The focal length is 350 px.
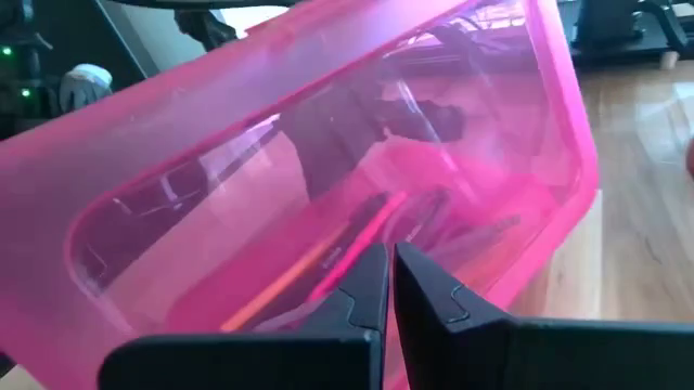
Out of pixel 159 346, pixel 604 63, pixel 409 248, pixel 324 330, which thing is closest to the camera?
pixel 159 346

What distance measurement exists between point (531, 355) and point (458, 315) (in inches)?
1.04

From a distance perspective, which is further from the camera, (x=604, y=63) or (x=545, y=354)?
(x=604, y=63)

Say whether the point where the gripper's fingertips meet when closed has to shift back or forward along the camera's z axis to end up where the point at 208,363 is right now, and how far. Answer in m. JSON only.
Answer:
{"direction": "back", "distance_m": 0.074}

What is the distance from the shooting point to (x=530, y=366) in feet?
0.118

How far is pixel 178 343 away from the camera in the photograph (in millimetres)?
35

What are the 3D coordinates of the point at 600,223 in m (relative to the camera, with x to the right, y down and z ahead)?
(0.161, 0.018, 0.230)

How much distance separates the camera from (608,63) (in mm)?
381

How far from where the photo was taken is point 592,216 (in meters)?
0.236

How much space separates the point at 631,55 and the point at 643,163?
0.176m

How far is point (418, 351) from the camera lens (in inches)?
2.88

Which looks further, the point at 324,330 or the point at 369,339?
the point at 324,330

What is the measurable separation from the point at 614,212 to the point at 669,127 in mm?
122

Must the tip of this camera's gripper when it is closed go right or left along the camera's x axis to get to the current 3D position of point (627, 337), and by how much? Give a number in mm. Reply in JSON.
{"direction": "right", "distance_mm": 17}

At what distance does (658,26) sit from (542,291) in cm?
35.9

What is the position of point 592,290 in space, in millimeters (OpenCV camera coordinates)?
(133, 53, 195)

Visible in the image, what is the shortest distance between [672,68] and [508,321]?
0.462 meters

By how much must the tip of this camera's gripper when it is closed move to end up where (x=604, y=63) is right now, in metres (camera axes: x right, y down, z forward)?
(0.265, -0.165, 0.275)

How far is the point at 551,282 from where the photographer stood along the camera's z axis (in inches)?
8.10

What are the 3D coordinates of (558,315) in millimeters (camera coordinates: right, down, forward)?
(110, 65, 189)

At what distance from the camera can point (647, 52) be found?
358 millimetres

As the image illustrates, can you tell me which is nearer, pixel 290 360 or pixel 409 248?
pixel 290 360

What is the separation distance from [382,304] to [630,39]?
1.505 ft

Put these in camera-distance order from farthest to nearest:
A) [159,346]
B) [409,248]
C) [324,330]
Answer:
[409,248]
[324,330]
[159,346]

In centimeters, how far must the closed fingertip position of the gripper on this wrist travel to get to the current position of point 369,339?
7.4

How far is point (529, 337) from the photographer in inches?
1.38

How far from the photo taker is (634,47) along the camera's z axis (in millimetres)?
363
